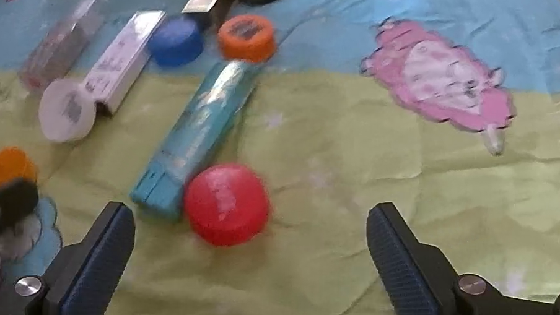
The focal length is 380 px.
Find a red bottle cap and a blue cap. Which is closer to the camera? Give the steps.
Red bottle cap: at (228, 208), depth ~ 12.8 cm
Blue cap: at (176, 43), depth ~ 19.7 cm
Comparison: 12.8 < 19.7
Answer: red bottle cap
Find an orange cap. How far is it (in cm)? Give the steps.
Location: (245, 38)
Endpoints: (217, 38), (274, 38)
Apparent size = 274 - 217 = 57 px
True size ~ 2.9 cm
Depth = focal length * true size / apparent size = 380 * 2.9 / 57 = 19.3 cm
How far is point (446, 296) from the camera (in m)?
0.07
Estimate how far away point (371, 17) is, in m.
0.21
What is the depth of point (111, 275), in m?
0.09
